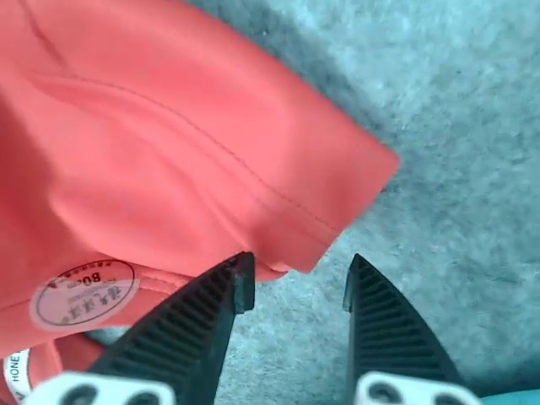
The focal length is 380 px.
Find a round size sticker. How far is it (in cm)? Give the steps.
Location: (89, 293)
Opposite edges: (71, 268), (95, 324)
Apparent span = √((95 - 71)² + (324 - 268)²) = 61 px
Real span ≈ 2.4 cm
Distance from the camera = focal length · real span / apparent span = 380 · 2.4 / 61 = 15.0 cm
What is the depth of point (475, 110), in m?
0.114
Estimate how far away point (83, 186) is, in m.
0.135
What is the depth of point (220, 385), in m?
0.198
